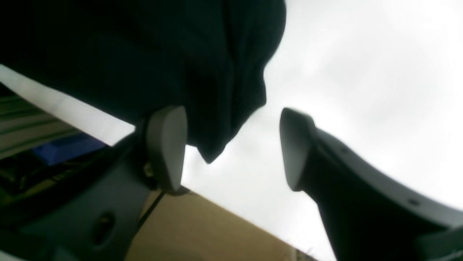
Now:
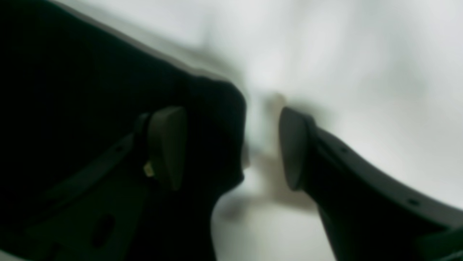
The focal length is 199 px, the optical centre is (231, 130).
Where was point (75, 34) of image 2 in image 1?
out of view
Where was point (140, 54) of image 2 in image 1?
out of view
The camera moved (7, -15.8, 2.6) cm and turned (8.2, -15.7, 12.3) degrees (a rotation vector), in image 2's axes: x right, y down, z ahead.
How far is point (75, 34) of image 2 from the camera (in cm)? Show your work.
Same point in image 1: out of view, so can't triangulate
Depth ≈ 10.6 cm
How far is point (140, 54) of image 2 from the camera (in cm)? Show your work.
Same point in image 1: out of view, so can't triangulate
Depth ≈ 10.7 cm
